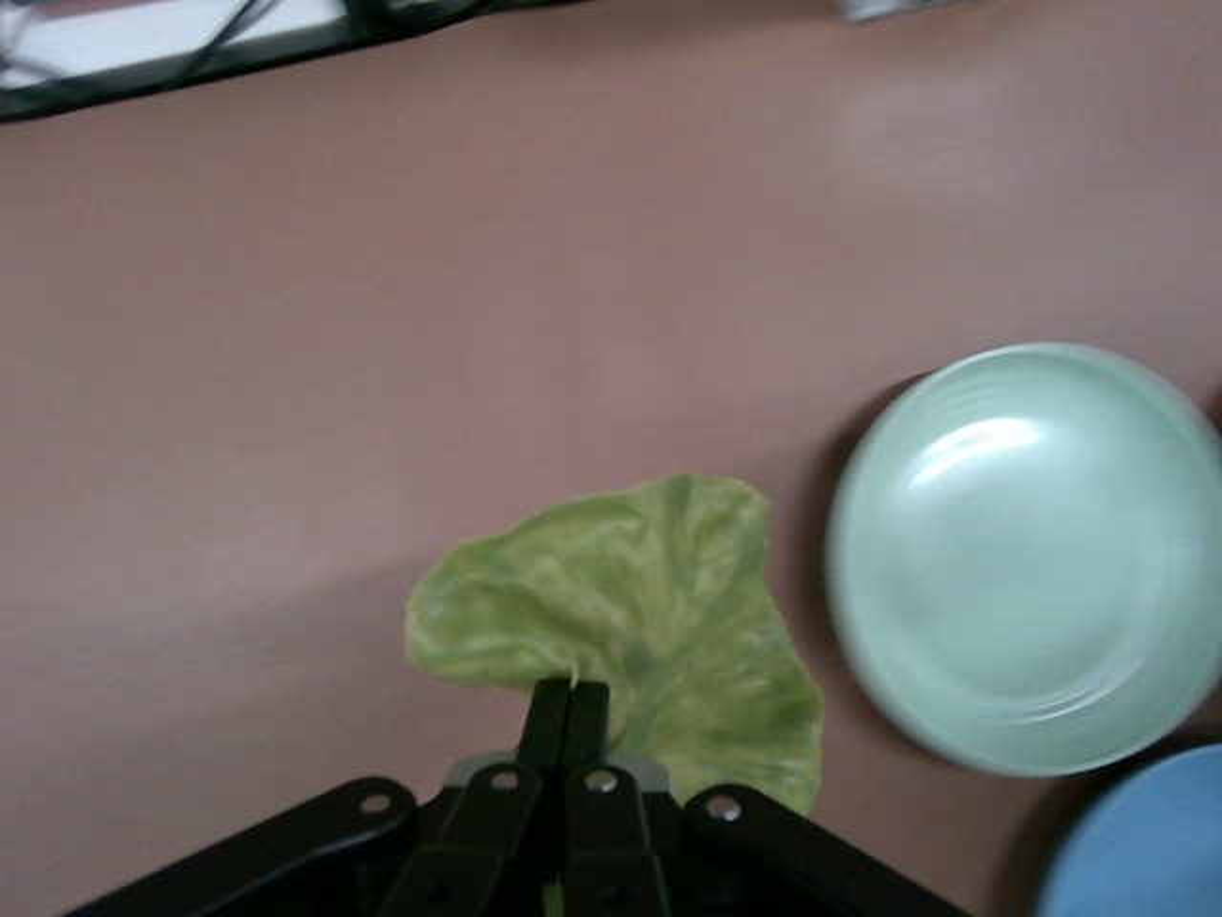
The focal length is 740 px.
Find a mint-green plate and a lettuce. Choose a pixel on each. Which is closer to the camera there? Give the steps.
Mint-green plate: pixel (1024, 539), depth ≈ 36.3 cm
Lettuce: pixel (634, 591), depth ≈ 16.0 cm
Compare the depths: 16.0 < 36.3
Closer: lettuce
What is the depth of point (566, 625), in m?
0.158
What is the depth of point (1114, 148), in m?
0.385
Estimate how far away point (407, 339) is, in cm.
35.0
